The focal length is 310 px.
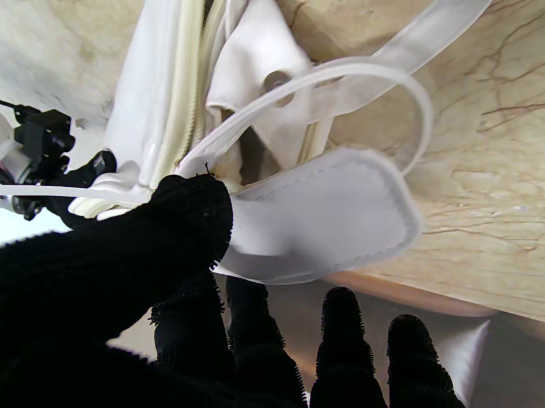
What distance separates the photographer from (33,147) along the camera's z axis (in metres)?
0.30

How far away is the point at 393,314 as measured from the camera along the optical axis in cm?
48.3

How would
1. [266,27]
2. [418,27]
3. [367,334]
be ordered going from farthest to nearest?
[367,334] > [266,27] > [418,27]

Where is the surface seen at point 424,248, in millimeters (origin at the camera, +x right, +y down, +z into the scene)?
(178, 52, 353)

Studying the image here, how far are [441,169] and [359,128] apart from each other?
68mm

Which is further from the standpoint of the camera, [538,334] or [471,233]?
[538,334]

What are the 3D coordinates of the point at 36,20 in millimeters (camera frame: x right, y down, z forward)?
(-218, -170, 298)

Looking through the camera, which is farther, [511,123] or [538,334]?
[538,334]

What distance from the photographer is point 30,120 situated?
0.953ft

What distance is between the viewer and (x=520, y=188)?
0.677 feet

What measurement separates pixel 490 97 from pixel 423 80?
0.04 metres

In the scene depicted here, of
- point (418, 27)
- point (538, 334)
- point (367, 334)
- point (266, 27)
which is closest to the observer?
point (418, 27)

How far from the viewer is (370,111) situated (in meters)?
0.21

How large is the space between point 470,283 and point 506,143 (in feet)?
0.89

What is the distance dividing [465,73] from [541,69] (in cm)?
3.1

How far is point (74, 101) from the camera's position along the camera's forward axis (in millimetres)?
434

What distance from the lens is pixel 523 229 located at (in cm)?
24.3

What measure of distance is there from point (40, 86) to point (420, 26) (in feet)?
1.62

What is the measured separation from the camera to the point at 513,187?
208 millimetres

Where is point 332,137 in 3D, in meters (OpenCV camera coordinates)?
(0.049, -0.053, 0.249)

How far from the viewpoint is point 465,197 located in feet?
0.79

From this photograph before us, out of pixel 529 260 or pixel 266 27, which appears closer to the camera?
pixel 266 27

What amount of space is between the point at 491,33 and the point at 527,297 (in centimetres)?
34.4
